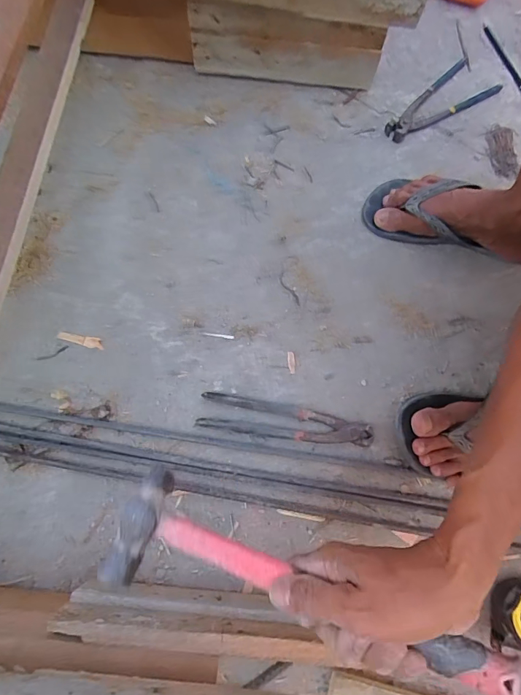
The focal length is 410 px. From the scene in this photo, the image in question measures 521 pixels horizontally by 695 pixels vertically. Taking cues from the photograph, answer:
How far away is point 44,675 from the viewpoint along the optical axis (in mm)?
320

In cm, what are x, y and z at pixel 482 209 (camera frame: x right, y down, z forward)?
(29.3, -18.2, 54.5)

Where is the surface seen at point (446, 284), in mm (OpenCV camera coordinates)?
(272, -93, 607)

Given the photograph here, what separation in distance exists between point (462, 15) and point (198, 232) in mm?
633

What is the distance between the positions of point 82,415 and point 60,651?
0.253 m

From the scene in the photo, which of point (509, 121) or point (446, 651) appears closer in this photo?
point (446, 651)

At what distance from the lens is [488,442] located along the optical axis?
0.302 meters

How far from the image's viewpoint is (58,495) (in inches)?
20.17

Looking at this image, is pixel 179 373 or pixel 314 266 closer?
pixel 179 373

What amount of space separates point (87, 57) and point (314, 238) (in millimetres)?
478

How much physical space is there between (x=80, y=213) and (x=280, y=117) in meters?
0.355

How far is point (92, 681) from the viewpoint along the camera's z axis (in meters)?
0.323

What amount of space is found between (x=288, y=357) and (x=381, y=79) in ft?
1.698

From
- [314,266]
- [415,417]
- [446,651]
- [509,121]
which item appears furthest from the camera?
[509,121]

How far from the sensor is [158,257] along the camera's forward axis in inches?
23.55

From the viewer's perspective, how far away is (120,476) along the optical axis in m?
0.512

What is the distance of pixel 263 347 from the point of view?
0.572 meters

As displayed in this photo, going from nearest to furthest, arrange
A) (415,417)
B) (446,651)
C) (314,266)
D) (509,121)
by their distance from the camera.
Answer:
(446,651) < (415,417) < (314,266) < (509,121)

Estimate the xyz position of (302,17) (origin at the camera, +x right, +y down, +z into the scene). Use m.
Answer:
(0.058, -0.460, 0.576)

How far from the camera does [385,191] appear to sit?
2.049ft

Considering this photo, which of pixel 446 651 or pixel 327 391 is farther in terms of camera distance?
pixel 327 391

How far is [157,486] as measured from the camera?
34.7 cm

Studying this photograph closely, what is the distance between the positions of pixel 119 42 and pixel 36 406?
0.570 metres
